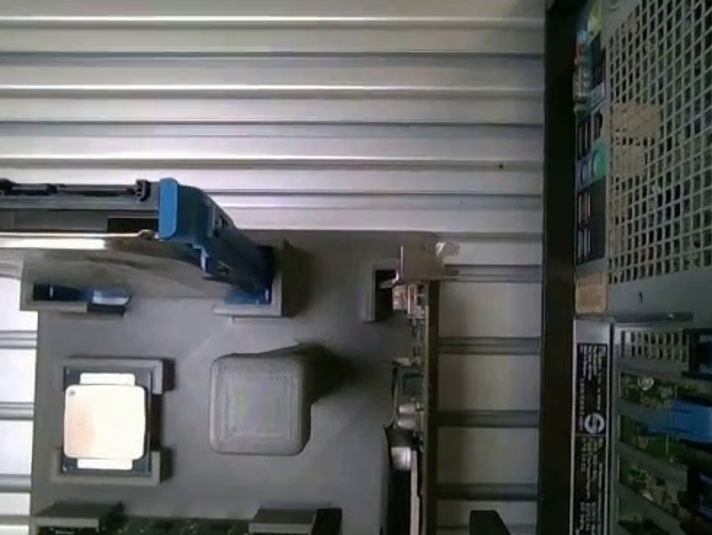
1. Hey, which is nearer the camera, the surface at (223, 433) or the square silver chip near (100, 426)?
I'd say the surface at (223, 433).
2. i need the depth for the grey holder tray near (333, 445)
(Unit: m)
The depth is 0.30 m.
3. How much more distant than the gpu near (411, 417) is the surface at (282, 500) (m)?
Approximately 0.06 m.
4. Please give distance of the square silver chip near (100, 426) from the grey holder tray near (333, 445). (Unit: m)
Straight line: 0.12 m.
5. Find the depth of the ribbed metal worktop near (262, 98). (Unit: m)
Close to 0.33 m.
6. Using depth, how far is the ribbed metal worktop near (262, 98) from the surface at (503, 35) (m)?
Looks like 0.14 m.
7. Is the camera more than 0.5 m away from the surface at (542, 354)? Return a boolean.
False
